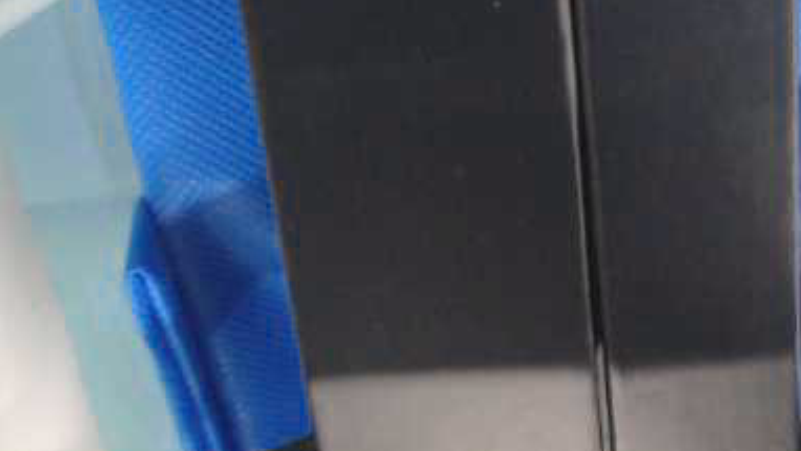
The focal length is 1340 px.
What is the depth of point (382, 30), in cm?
12.3
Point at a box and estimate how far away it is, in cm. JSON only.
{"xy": [412, 36], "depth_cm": 12.4}
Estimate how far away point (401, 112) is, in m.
0.127
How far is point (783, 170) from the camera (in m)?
0.130
